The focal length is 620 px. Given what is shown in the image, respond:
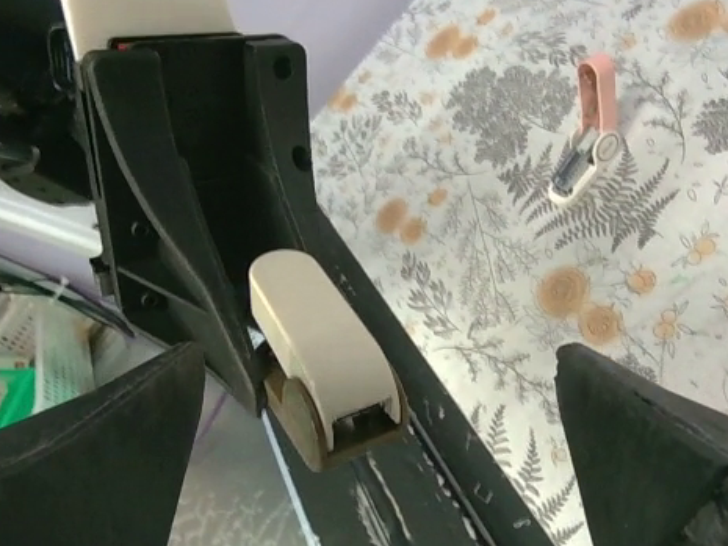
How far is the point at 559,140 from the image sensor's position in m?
0.503

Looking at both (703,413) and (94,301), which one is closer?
(703,413)

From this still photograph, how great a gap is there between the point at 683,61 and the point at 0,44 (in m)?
0.443

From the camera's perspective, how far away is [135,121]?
19.5cm

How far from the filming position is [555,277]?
17.64 inches

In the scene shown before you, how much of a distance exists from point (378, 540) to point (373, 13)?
0.651 meters

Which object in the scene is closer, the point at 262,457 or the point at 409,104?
the point at 262,457

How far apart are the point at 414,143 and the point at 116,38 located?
1.471ft

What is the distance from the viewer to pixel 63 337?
0.894 m

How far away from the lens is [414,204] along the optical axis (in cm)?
59.3

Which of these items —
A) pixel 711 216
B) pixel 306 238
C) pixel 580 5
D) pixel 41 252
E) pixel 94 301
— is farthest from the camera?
pixel 94 301

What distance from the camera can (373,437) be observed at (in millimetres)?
162

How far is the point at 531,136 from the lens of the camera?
0.526m

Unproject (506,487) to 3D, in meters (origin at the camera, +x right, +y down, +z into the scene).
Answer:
(0.095, 0.144, 0.406)

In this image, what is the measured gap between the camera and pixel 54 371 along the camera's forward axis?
793 mm

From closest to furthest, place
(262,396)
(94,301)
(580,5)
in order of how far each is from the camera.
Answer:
(262,396) → (580,5) → (94,301)

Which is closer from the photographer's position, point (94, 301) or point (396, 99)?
point (396, 99)

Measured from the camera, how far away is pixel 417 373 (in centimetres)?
50.1

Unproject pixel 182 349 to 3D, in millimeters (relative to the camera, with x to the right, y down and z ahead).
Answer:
(-40, 17, 136)

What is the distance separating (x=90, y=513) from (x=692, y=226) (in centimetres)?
40.2

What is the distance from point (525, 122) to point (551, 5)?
13.8 cm

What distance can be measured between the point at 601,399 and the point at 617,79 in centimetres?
44.5

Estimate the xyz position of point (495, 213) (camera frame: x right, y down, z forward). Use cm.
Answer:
(11.1, -5.0, 51.6)
